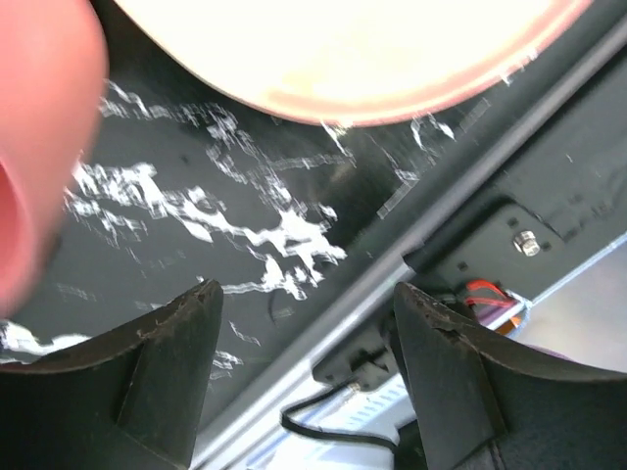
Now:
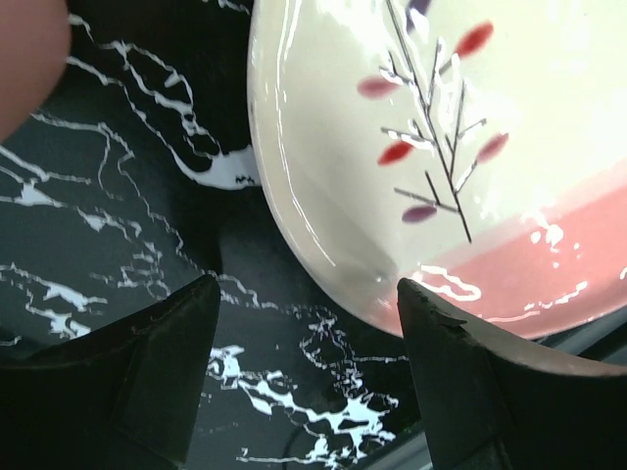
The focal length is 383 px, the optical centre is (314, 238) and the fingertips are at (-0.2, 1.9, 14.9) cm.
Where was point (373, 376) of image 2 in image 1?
[298, 185]
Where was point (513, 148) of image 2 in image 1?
out of view
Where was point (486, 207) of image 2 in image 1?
out of view
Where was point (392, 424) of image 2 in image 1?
[337, 238]
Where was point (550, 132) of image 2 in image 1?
out of view
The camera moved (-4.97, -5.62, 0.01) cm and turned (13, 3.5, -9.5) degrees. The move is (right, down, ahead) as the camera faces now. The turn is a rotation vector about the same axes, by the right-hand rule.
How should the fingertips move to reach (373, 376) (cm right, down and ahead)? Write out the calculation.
Same point in image 1: (298, 185)
Lens distortion: small
Corrected for the turn = (298, 185) rotated by (-13, -3.5, 9.5) degrees = (276, 268)
Parallax in y = 268 - 376 = -108 px
Pixels from centre = 268 - 238 = 30 px
Depth = (focal length * move down - pixels from centre * move ahead) / parallax = (383 * (-5.62) - 30 * 0.01) / (-108) = (-2152.46 - 0.3) / (-108) = -2152.76 / (-108) = 19.9 cm
Right of the camera = (x - centre x) * depth / focal length = (373 - 314) * 19.9 / 383 = 3.1 cm
Down from the camera = (y - centre y) * depth / focal length = (376 - 238) * 19.9 / 383 = 7.2 cm
From the fingertips = (right, down, depth) - fingertips = (3.1, 7.2, 19.9) - (-0.2, 1.9, 14.9) = (3.3, 5.3, 5.0) cm
Between the fingers? no
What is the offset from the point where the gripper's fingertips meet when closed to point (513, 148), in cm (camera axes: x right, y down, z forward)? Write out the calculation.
Same point in image 1: out of view, so can't triangulate
Depth ~ 13.6 cm
Right of the camera = (x - centre x) * depth / focal length = (513 - 314) * 13.6 / 383 = 7.1 cm
Down from the camera = (y - centre y) * depth / focal length = (148 - 238) * 13.6 / 383 = -3.2 cm
From the fingertips = (right, down, depth) - fingertips = (7.1, -3.2, 13.6) - (-0.2, 1.9, 14.9) = (7.3, -5.1, -1.3) cm
Between the fingers? no
